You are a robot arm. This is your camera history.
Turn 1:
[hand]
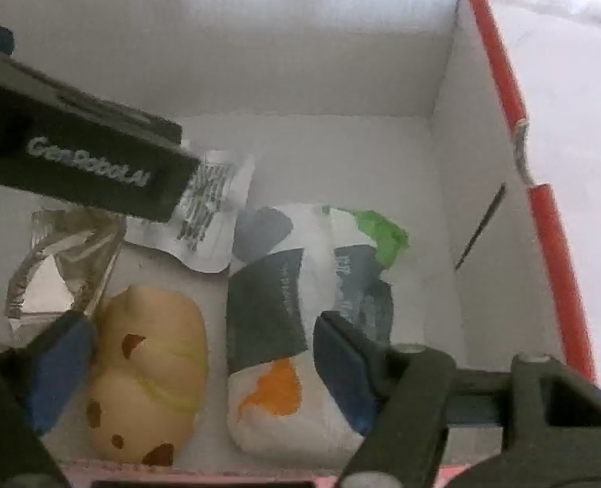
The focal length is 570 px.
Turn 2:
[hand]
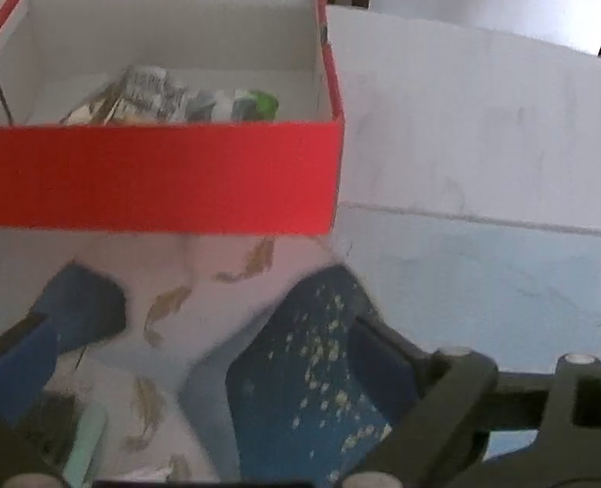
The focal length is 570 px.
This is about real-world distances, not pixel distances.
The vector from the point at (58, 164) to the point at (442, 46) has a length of 38.9 centimetres.
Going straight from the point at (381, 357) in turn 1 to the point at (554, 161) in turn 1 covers 22.9 centimetres.
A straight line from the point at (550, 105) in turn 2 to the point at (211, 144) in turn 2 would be 35.0 centimetres long.
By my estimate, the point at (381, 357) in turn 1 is 9.9 centimetres from the camera.
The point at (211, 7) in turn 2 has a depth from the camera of 45.6 centimetres.
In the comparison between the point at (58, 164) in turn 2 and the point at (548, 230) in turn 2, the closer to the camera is the point at (58, 164) in turn 2.
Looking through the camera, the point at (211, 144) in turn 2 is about 31.2 centimetres away.
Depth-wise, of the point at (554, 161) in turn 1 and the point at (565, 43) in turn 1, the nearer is the point at (554, 161) in turn 1.
